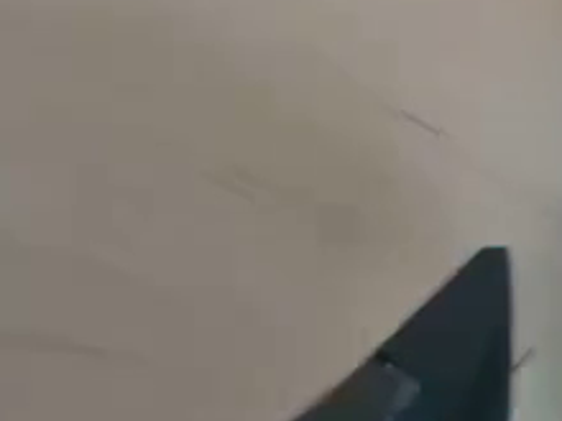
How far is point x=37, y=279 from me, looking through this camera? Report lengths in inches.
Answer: Point x=37, y=279 sits about 5.2 inches away.
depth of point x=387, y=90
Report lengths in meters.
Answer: Estimated at 0.140 meters.
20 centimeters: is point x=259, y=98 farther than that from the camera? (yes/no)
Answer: No
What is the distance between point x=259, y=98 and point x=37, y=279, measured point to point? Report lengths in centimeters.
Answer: Looks like 4.2 centimeters.
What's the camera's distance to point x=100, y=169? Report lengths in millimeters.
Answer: Roughly 133 millimeters.
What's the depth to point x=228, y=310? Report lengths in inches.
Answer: The camera is 5.6 inches from point x=228, y=310.
